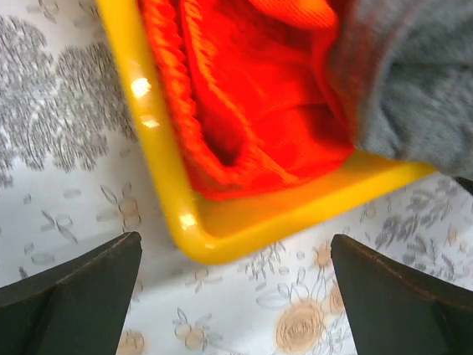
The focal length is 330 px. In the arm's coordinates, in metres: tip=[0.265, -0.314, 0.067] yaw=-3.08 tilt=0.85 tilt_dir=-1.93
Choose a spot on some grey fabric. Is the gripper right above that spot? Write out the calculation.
Grey fabric: at (421, 70)
Going straight down, the gripper lands at: (235, 241)
Gap right in the image ≈ 0.054 m
Gap up in the image ≈ 0.070 m
Image right, in the arm's axes = (cos(yaw), sin(yaw)) = (cos(-3.08), sin(-3.08)) = (-0.998, -0.062)
Image up, in the arm's axes = (-sin(yaw), cos(yaw)) = (0.062, -0.998)
Move = gap right · image right + gap up · image up = 0.054 · (-0.998, -0.062) + 0.070 · (0.062, -0.998) = (-0.050, -0.073) m
Goal = tip + move = (0.265, -0.314) + (-0.050, -0.073) = (0.215, -0.387) m
Distance to move = √((-0.050)² + (-0.073)²) = 0.088 m
Lined up (within 0.02 m)? 0.088 ≥ 0.02, so no
